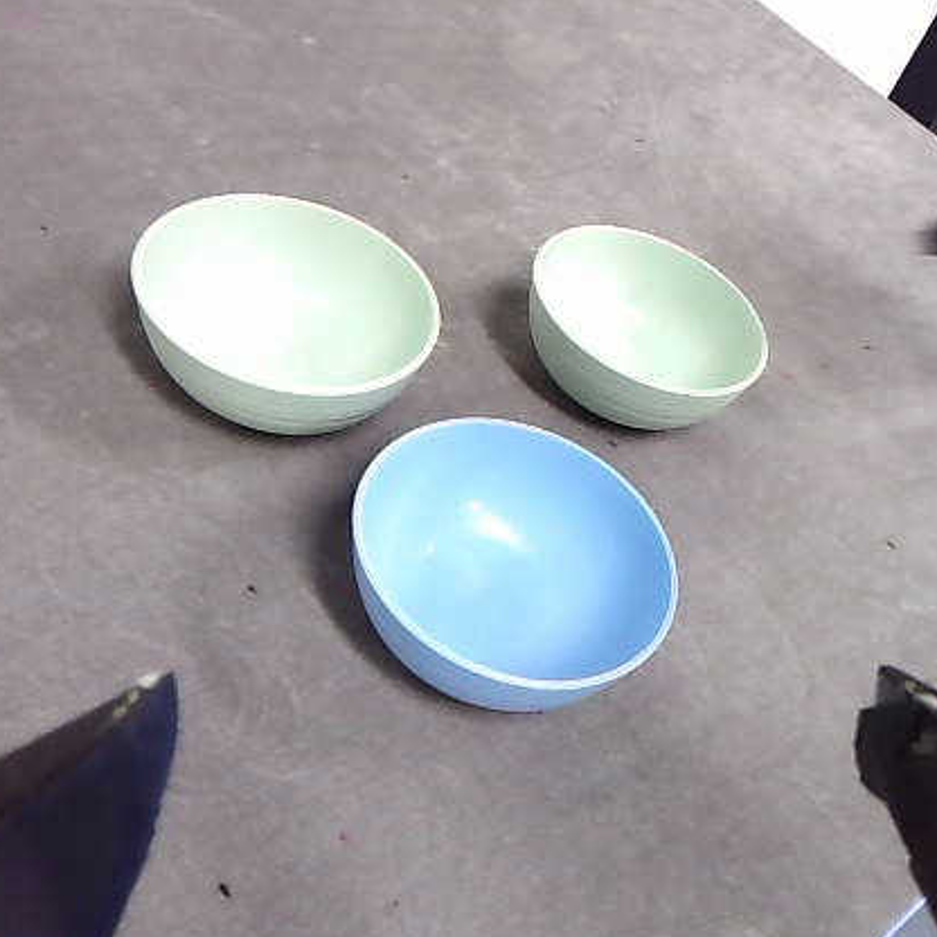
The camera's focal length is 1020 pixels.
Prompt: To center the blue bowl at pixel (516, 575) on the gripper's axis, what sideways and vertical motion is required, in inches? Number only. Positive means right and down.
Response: (-0.2, 4.8)

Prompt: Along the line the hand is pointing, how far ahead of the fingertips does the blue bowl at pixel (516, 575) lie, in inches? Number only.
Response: 12.1

